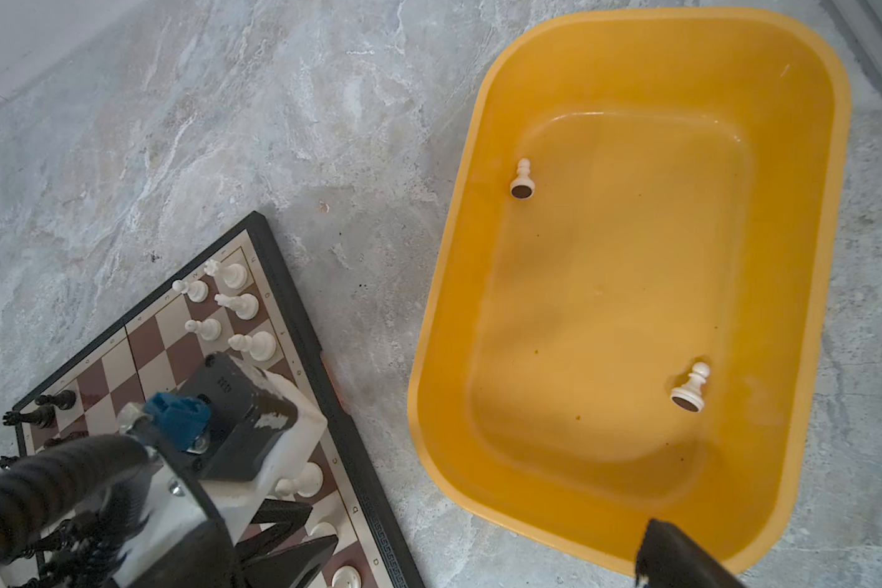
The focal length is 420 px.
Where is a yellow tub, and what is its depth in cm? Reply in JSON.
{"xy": [676, 115], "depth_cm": 25.9}
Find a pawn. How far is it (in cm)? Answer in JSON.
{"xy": [206, 328], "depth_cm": 32.2}
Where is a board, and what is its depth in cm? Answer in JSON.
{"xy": [144, 357], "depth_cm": 34.3}
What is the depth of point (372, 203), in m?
0.32
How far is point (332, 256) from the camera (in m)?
0.32
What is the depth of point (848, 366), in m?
0.22
